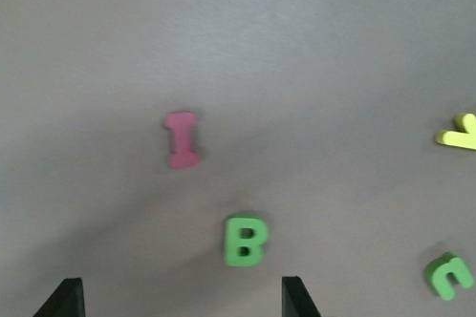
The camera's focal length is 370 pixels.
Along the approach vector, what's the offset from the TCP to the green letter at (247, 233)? 6.6 centimetres.
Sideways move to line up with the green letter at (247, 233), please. Right by 3.6 centimetres.
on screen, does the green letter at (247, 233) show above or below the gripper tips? Above.
